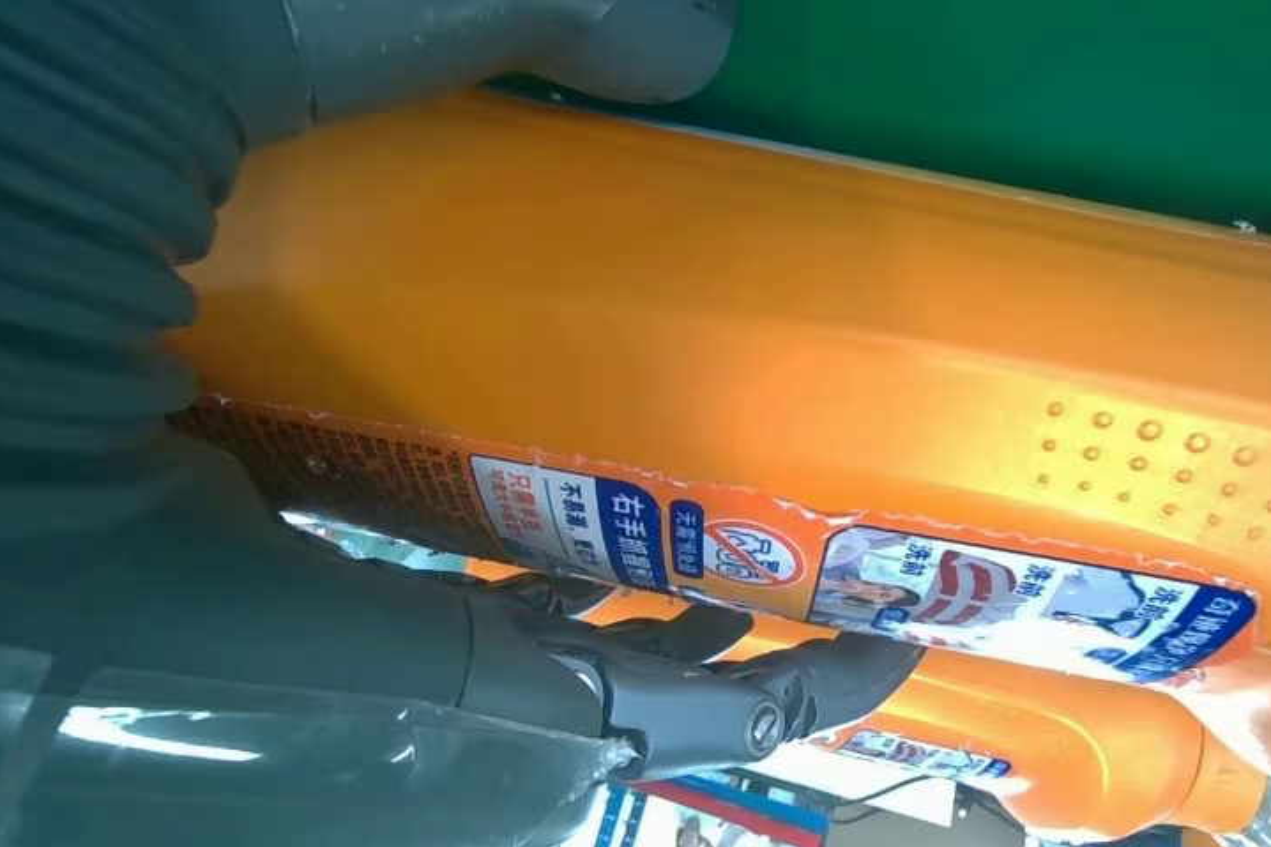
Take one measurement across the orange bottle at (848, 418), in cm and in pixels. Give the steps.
Actual size ≈ 7.7 cm
Opposite edges: (812, 620), (894, 173)
Apparent size = √((894 − 812)² + (620 − 173)²) = 454 px
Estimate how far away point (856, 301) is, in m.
0.107
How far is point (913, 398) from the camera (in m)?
0.105
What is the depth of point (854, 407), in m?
0.107
